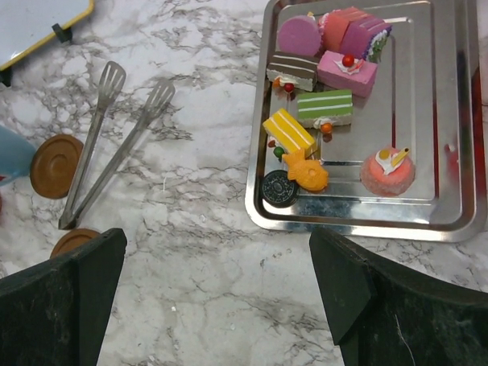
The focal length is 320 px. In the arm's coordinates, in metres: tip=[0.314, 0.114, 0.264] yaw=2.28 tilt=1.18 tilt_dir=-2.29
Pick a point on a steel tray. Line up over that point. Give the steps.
Steel tray: at (417, 108)
Going straight down, the gripper lands at: (287, 263)
Offset right in the image ≈ 0.165 m
Offset up in the image ≈ 0.175 m
Image right, in the arm's axes = (cos(yaw), sin(yaw)) = (cos(2.28), sin(2.28)) = (-0.651, 0.759)
Image up, in the arm's axes = (-sin(yaw), cos(yaw)) = (-0.759, -0.651)
Move = offset right · image right + offset up · image up = 0.165 · (-0.651, 0.759) + 0.175 · (-0.759, -0.651) = (-0.240, 0.011) m
Goal = tip + move = (0.314, 0.114) + (-0.240, 0.011) = (0.074, 0.125) m
Length of the move = √((-0.240)² + 0.011²) = 0.240 m
Lined up already (within 0.02 m)? 0.240 ≥ 0.02, so no
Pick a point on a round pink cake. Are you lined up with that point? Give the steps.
Round pink cake: at (390, 185)
Going straight down, the gripper lands at: (287, 263)
Offset right in the image ≈ 0.118 m
Offset up in the image ≈ 0.078 m
Image right, in the arm's axes = (cos(yaw), sin(yaw)) = (cos(2.28), sin(2.28)) = (-0.651, 0.759)
Image up, in the arm's axes = (-sin(yaw), cos(yaw)) = (-0.759, -0.651)
Move = offset right · image right + offset up · image up = 0.118 · (-0.651, 0.759) + 0.078 · (-0.759, -0.651) = (-0.136, 0.039) m
Goal = tip + move = (0.314, 0.114) + (-0.136, 0.039) = (0.178, 0.153) m
Length of the move = √((-0.136)² + 0.039²) = 0.141 m
Lined up (within 0.02 m)? 0.141 ≥ 0.02, so no
